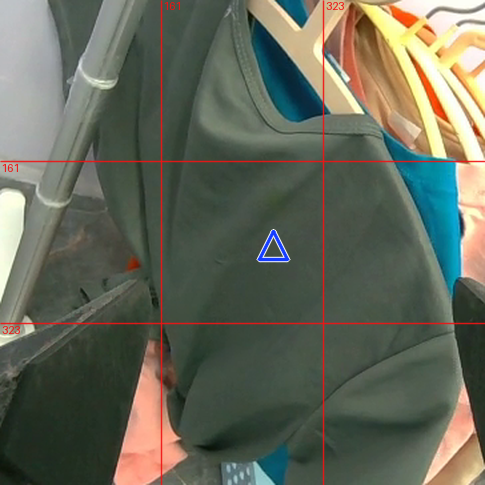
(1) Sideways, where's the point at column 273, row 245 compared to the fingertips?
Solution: Left by 0.018 m
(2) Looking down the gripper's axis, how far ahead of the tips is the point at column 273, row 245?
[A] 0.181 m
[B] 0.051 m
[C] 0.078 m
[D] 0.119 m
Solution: [D]
